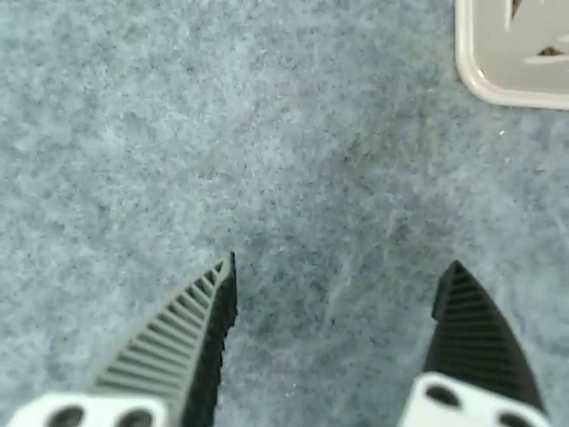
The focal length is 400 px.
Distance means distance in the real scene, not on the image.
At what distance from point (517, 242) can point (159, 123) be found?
0.506ft

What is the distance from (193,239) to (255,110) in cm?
5.7

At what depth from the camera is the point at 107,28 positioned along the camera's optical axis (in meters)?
0.162

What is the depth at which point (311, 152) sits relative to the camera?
0.164 m

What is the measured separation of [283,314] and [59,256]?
89mm

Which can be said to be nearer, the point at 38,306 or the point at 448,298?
the point at 448,298

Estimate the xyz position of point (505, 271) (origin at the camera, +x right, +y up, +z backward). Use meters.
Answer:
(0.091, -0.022, -0.165)

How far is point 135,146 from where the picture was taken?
16.0 centimetres

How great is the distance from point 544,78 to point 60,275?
0.202 metres

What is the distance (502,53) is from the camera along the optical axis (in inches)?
6.08

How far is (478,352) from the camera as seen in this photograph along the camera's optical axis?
8.9 cm

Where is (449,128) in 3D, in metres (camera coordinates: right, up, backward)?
(0.070, 0.037, -0.168)

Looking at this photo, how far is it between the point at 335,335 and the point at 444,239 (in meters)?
0.059

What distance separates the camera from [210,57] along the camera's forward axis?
6.36 inches

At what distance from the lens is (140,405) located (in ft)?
0.237

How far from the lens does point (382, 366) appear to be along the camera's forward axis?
0.159 metres

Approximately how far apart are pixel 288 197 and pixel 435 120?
70mm

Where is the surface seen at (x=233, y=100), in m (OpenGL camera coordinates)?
(-0.020, 0.047, -0.161)

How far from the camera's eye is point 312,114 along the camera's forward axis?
0.165m

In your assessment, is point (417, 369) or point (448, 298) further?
point (417, 369)
